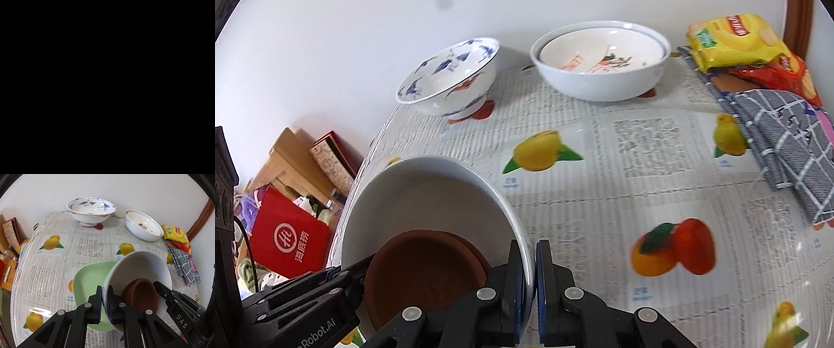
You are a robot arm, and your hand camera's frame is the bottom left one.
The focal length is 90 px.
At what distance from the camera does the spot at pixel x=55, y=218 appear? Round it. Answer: 30cm
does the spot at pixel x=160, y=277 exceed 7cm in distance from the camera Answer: yes
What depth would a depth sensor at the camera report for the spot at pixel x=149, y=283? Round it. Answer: 12cm
